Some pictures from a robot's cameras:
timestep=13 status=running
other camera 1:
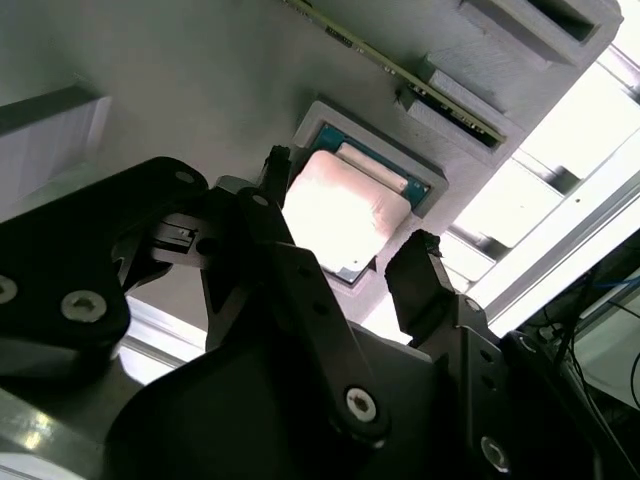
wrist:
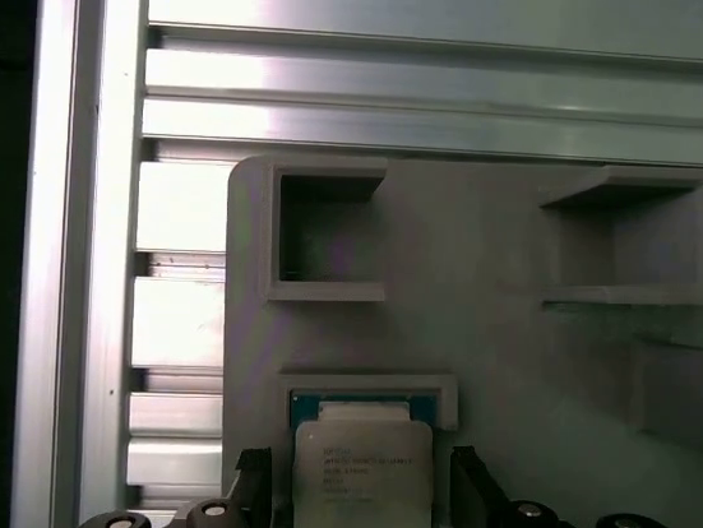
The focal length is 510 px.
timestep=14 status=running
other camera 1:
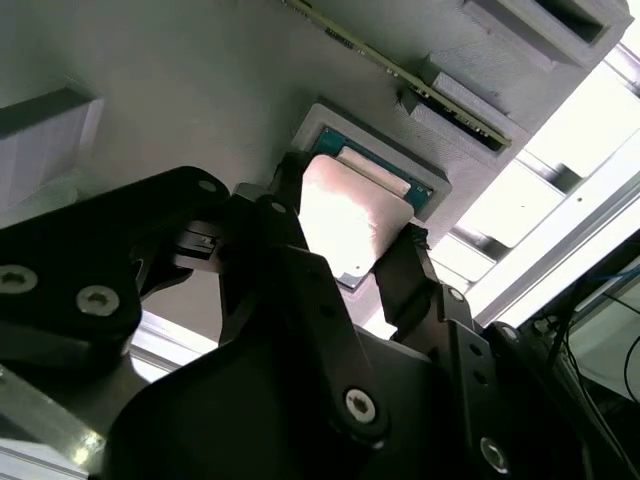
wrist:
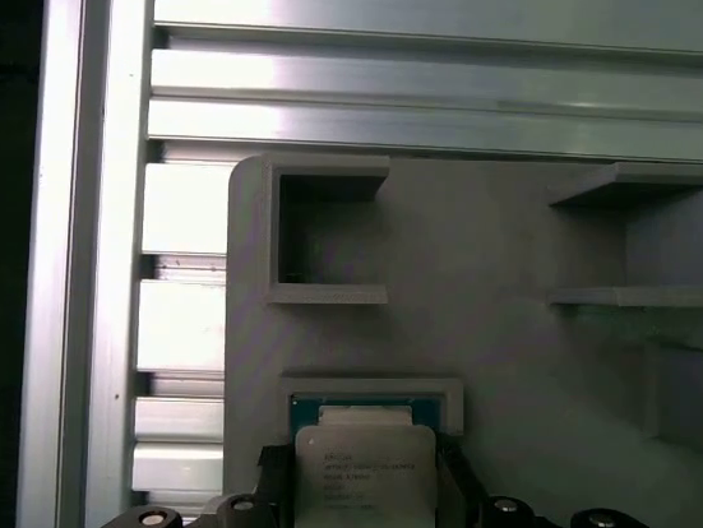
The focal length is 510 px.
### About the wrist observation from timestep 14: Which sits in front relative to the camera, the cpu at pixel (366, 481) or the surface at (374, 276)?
cpu at pixel (366, 481)

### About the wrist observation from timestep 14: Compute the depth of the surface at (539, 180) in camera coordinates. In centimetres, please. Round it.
18

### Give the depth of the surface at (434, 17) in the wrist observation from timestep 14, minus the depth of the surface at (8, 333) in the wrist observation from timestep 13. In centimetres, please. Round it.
-77

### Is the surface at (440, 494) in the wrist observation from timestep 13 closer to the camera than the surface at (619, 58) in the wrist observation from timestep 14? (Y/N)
Y

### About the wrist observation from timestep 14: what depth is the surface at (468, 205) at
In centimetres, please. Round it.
17

